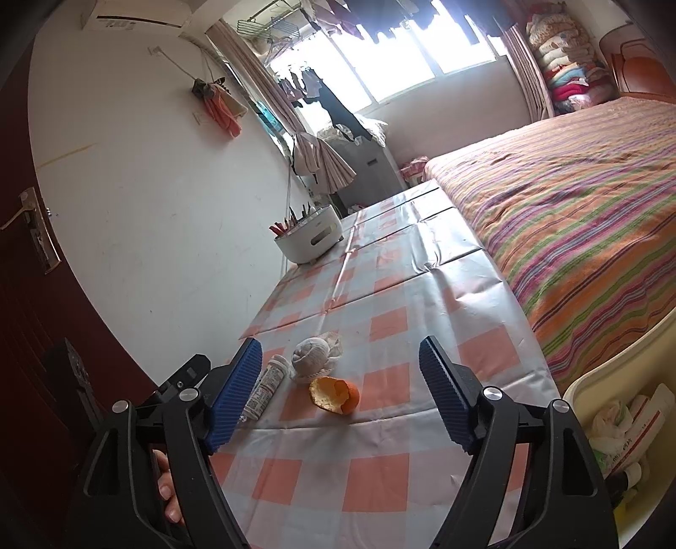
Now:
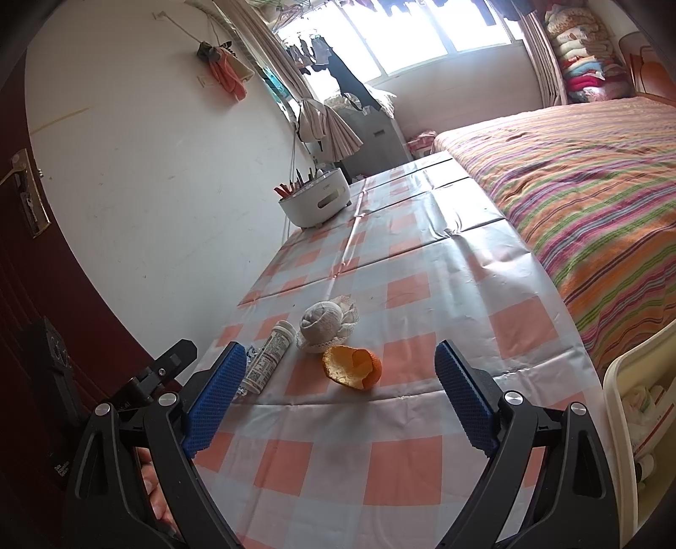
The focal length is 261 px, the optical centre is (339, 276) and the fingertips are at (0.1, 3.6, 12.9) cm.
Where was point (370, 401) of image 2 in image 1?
[351, 424]
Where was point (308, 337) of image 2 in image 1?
[298, 369]
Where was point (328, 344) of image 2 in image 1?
[315, 376]
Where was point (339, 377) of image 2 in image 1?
[323, 404]
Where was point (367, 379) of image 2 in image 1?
[344, 405]
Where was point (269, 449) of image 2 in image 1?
[266, 466]
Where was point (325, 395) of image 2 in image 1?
[314, 420]
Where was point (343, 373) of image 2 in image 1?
[328, 401]
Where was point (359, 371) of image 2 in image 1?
[340, 399]
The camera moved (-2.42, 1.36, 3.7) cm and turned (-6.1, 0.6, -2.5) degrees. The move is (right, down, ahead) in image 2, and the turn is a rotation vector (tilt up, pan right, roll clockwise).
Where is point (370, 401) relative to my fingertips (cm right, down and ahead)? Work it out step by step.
Match in image 1: (351, 424)
Lens distortion: too large to triangulate
Depth by eye ≈ 21.2 cm
Right of the camera ≈ 2.8 cm
Down from the camera ≈ 11.2 cm
Offset = (right, down, depth) − fingertips = (2.8, 11.2, 21.2) − (0.1, 3.6, 12.9) = (2.7, 7.6, 8.3) cm
Between the fingers? no
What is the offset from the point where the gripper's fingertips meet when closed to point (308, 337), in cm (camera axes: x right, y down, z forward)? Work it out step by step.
Match in image 1: (298, 369)
Lens distortion: too large to triangulate
Depth by eye ≈ 29.1 cm
Right of the camera ≈ -3.6 cm
Down from the camera ≈ 6.9 cm
Offset = (right, down, depth) − fingertips = (-3.6, 6.9, 29.1) − (0.1, 3.6, 12.9) = (-3.7, 3.3, 16.2) cm
Between the fingers? no
